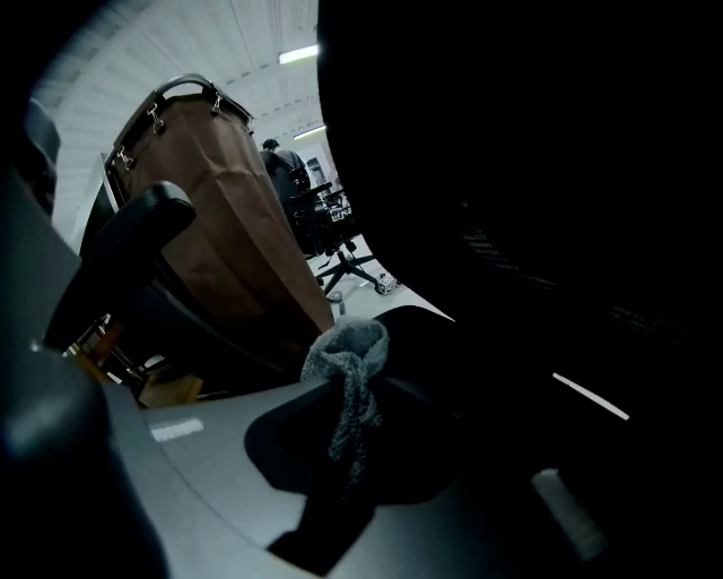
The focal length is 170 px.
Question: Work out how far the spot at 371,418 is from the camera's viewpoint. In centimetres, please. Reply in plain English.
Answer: The z-distance from the camera to the spot at 371,418 is 8.6 centimeters.

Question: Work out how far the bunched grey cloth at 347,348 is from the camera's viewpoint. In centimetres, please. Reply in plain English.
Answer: The z-distance from the camera to the bunched grey cloth at 347,348 is 10.5 centimeters.

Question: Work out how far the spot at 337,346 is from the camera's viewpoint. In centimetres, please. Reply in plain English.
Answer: The z-distance from the camera to the spot at 337,346 is 10.3 centimeters.

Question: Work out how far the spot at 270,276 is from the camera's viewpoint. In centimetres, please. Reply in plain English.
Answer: The z-distance from the camera to the spot at 270,276 is 41.3 centimeters.

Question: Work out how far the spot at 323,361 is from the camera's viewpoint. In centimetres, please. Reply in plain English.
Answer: The z-distance from the camera to the spot at 323,361 is 10.0 centimeters.

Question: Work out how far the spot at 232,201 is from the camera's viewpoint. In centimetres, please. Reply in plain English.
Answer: The z-distance from the camera to the spot at 232,201 is 30.8 centimeters.

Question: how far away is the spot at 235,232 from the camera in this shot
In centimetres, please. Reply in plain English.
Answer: Looking through the camera, the spot at 235,232 is about 33.8 centimeters away.

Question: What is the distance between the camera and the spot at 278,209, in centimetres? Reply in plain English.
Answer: In this image, the depth of the spot at 278,209 is roughly 51.5 centimeters.

